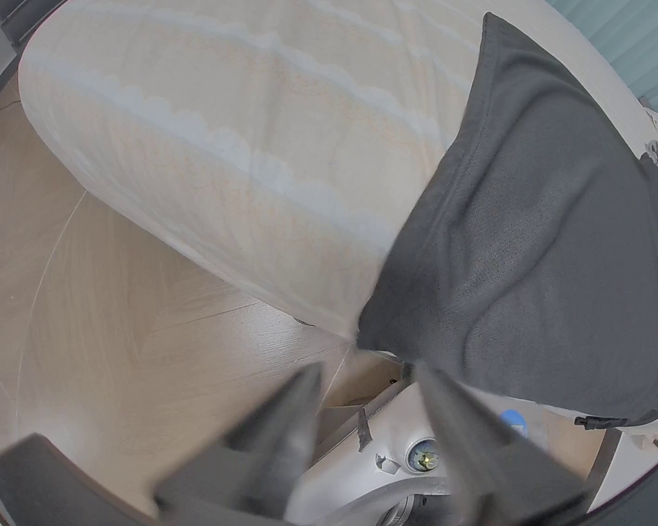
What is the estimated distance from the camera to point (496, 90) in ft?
0.444

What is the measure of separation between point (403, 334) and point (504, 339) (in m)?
0.065

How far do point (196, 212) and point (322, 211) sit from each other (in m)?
0.071

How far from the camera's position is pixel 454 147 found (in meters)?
0.123

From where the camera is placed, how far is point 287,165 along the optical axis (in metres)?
0.113

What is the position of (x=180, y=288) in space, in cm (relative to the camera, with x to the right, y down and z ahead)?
(-32.6, 5.8, 49.5)

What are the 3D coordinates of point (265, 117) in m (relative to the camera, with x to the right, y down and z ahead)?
(-0.036, -0.075, 0.114)

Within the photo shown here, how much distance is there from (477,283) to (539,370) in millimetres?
94

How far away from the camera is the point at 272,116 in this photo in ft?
0.374

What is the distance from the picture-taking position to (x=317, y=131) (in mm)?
116

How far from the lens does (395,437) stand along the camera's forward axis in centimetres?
26.2

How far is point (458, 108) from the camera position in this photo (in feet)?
0.434

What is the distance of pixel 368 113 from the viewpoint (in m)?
0.122

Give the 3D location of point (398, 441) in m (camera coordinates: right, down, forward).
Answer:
(0.079, 0.229, 0.258)

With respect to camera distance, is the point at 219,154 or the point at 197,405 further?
the point at 197,405

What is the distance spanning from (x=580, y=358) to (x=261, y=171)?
0.838 feet

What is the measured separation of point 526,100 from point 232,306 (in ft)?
1.877

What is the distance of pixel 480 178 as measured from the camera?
0.381ft

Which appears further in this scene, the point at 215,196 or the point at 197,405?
the point at 197,405

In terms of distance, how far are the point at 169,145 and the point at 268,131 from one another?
54 millimetres

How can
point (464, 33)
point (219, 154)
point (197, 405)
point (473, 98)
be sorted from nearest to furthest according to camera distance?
point (219, 154), point (473, 98), point (464, 33), point (197, 405)

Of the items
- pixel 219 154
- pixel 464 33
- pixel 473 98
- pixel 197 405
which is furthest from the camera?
pixel 197 405

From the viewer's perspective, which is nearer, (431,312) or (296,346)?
(431,312)
